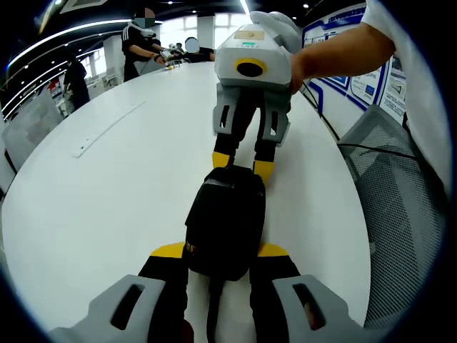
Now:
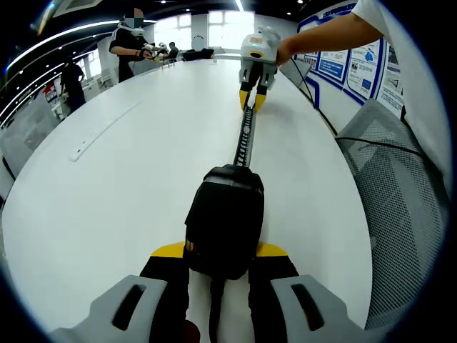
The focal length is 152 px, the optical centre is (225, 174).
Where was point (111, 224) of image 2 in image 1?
[112, 221]
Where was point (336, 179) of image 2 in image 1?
[337, 183]
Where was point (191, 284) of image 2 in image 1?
[190, 285]
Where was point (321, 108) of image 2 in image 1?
[324, 113]
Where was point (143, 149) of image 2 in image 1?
[146, 148]
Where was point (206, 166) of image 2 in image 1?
[207, 167]
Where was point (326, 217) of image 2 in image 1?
[327, 221]
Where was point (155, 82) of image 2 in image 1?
[160, 83]
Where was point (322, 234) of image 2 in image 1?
[322, 238]
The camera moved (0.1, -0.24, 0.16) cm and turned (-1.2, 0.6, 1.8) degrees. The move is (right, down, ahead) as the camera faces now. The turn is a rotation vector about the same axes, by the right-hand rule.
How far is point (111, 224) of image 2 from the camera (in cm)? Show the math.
In image 1: (112, 221)
Lens distortion: too large to triangulate
Depth by eye ≈ 14.5 cm
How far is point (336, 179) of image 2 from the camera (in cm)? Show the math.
In image 1: (337, 183)
Lens distortion: too large to triangulate
Depth by eye ≈ 21.0 cm
